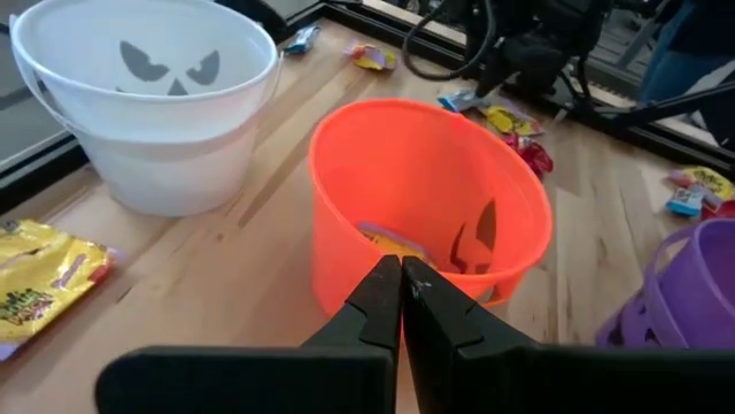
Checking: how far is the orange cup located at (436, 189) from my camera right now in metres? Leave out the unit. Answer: 0.294
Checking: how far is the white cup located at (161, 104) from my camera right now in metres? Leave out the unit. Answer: 0.199
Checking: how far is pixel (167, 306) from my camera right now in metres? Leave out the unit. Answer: 0.240
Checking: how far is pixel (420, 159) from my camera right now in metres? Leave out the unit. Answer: 0.284
